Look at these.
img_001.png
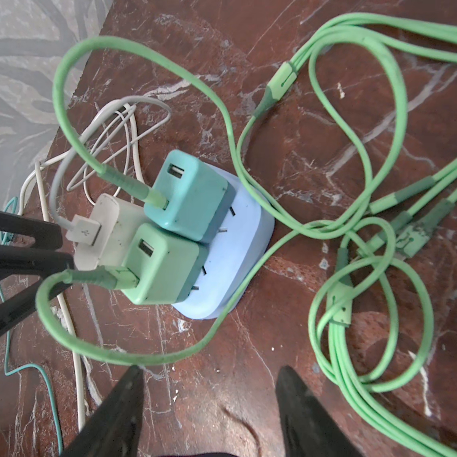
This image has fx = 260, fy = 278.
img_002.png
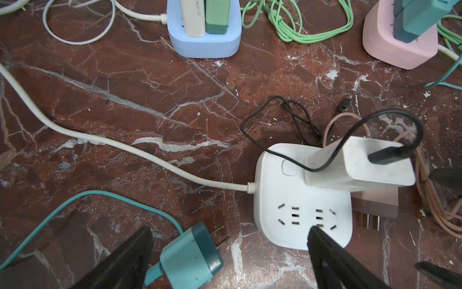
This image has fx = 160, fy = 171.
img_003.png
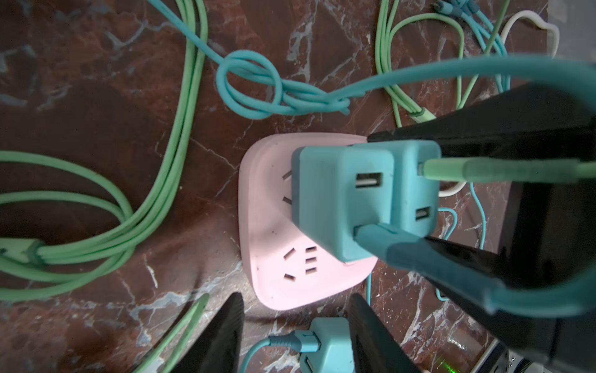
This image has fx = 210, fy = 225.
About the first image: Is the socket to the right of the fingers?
Yes
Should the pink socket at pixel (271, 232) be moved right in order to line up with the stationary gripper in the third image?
Yes
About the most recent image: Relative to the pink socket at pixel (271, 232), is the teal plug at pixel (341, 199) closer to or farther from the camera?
Closer
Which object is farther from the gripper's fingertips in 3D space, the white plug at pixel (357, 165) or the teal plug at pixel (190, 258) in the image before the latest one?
The white plug
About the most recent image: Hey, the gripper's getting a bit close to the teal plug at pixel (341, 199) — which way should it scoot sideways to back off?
Left
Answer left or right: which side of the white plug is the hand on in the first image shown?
Right
